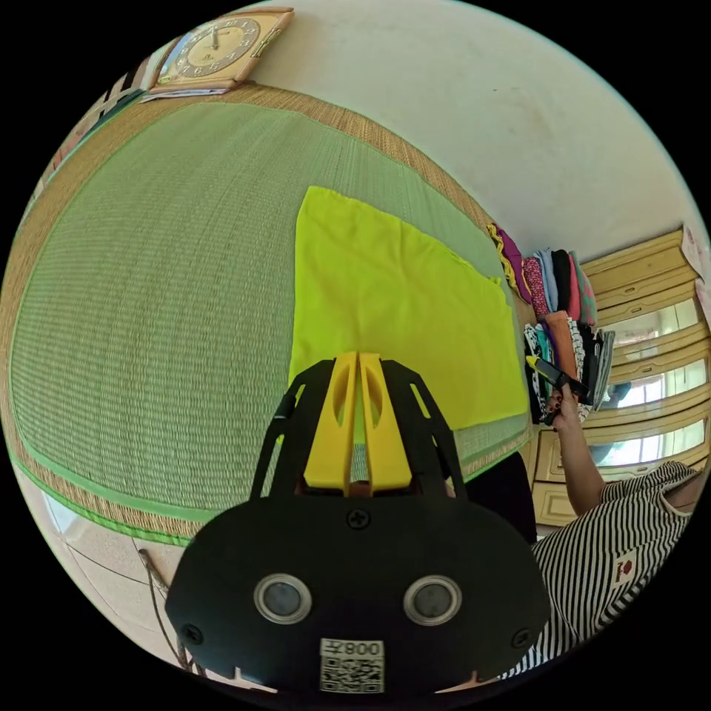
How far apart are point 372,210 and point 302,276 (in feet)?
0.69

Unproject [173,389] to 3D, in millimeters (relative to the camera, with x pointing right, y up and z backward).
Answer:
(-192, -29, -165)

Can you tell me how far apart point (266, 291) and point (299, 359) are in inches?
3.85

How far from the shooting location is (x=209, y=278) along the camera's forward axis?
20.4 cm

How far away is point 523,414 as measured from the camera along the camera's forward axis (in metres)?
0.60

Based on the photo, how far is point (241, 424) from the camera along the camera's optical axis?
0.20 metres

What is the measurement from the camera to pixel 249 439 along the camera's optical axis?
19.8 cm

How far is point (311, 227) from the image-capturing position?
0.28 metres

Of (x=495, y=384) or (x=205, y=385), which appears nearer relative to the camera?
(x=205, y=385)

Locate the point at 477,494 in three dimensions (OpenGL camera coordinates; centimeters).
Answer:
(27.8, -30.8, -38.2)

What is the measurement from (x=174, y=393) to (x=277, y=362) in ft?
0.40

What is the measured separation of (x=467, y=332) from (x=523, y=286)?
0.81 metres

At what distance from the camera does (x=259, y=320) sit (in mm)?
231

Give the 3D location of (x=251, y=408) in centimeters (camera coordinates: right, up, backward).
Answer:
(-11.6, -5.0, -20.7)

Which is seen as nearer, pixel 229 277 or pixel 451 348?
pixel 229 277

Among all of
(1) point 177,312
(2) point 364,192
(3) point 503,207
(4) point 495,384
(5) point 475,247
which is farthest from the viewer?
(3) point 503,207

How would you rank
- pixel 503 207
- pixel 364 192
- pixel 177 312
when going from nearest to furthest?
pixel 177 312
pixel 364 192
pixel 503 207

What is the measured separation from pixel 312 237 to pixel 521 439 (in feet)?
2.75

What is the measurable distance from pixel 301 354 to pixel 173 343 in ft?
0.49

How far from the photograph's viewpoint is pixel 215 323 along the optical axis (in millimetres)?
201

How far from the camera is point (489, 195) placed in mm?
753

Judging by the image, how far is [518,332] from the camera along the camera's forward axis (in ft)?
2.35

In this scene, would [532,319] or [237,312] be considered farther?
[532,319]
